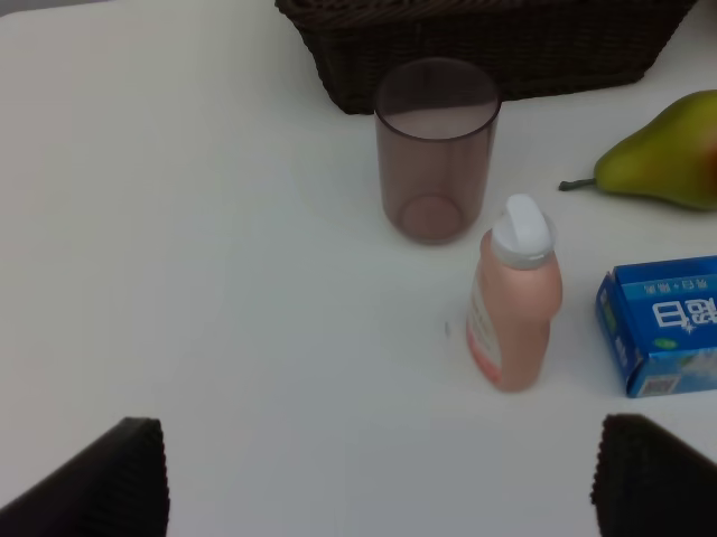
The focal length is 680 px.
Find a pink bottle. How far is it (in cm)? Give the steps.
Position in the image: (513, 297)
Edges: (471, 284), (560, 303)
Apparent size = √((560 - 471)² + (303 - 284)²) = 91 px
Actual size ≈ 3.7 cm
Depth = focal length · actual size / apparent size = 680 · 3.7 / 91 = 27.6 cm
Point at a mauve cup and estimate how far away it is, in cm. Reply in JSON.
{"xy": [438, 151], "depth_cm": 29.6}
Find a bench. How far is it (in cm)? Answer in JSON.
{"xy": [203, 280], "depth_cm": 35.1}
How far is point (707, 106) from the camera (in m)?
0.32
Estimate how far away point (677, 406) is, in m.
0.30
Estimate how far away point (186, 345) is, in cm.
32.9
